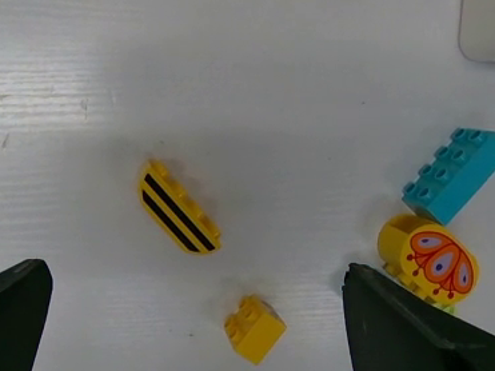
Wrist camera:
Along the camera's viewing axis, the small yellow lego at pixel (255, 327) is 32.1cm out.
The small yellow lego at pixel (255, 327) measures 3.2cm across.
